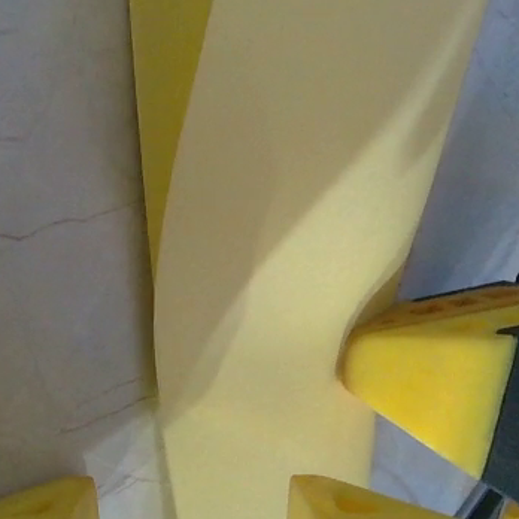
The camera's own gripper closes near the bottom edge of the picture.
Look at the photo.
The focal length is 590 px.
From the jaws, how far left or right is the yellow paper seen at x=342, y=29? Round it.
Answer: 3 centimeters to the right.
